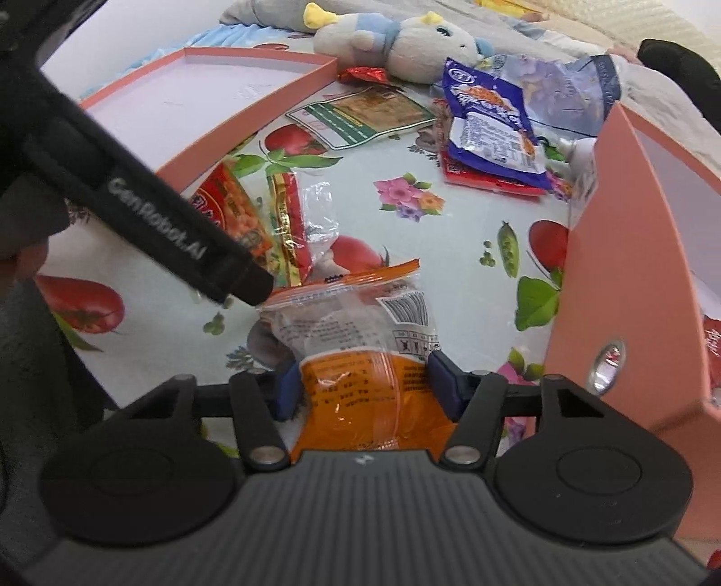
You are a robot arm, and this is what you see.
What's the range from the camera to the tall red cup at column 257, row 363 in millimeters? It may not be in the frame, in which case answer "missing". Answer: missing
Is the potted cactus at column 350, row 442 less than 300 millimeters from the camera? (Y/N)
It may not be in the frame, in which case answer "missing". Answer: missing
At which pixel can you see an orange packet, and how far away, in millimeters? It may not be in the frame, in which case answer "missing". Answer: column 365, row 387, 120 millimeters
